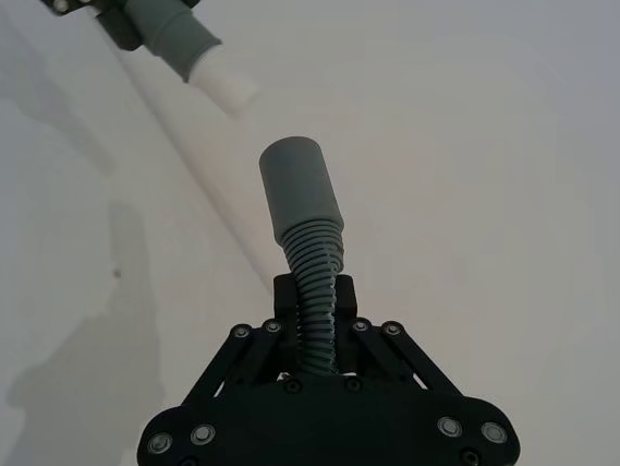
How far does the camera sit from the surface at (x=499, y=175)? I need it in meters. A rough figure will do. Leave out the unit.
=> 0.34
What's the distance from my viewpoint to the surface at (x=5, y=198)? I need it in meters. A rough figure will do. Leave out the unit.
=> 0.25
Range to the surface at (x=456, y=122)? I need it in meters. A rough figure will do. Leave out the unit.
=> 0.35
